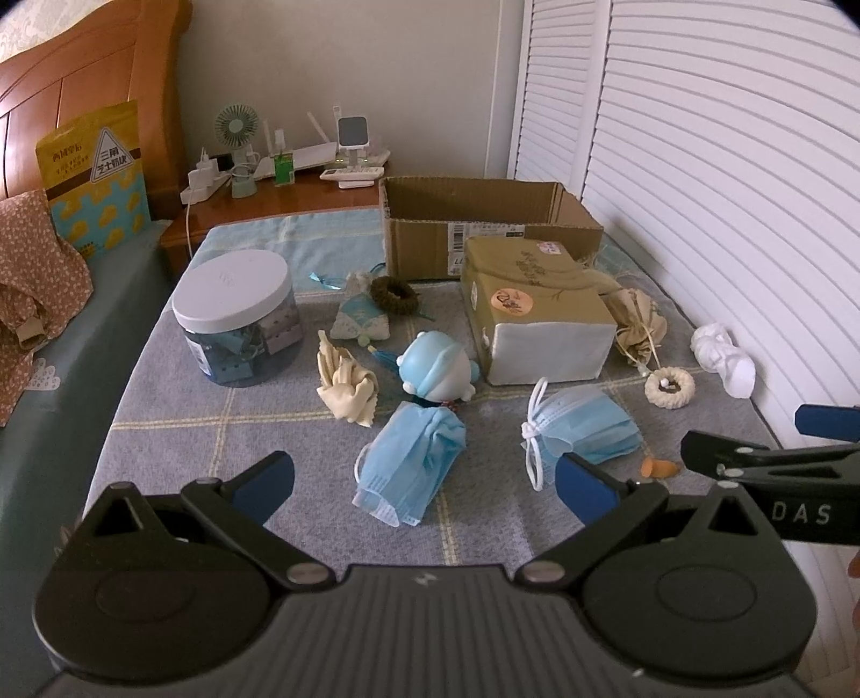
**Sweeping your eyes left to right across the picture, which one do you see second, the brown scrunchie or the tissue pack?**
the tissue pack

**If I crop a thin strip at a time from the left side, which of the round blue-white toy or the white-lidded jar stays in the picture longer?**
the round blue-white toy

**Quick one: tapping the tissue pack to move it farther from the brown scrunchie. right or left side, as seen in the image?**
left

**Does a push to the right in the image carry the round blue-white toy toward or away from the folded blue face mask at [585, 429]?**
toward

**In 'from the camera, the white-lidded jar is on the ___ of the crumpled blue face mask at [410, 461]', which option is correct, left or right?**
left

